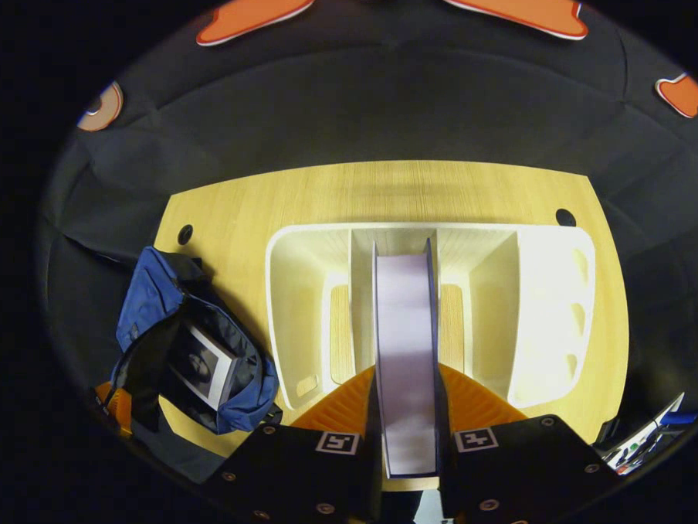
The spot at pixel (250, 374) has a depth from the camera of 35.9 centimeters.
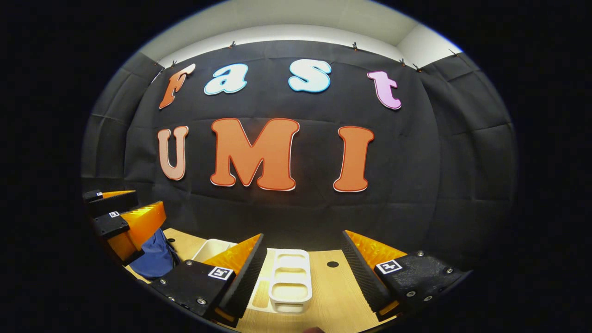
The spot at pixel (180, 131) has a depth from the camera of 52.4 centimeters.
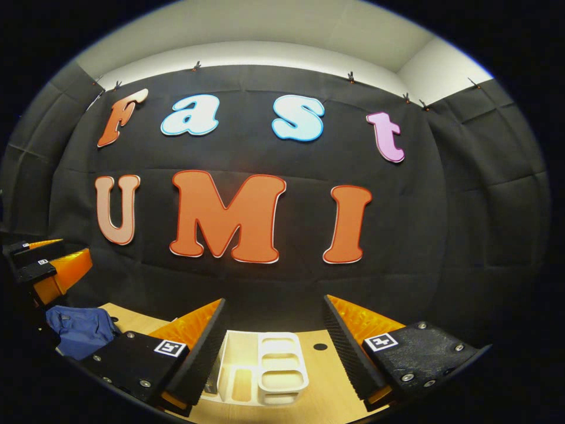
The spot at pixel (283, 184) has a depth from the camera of 57.0 centimeters.
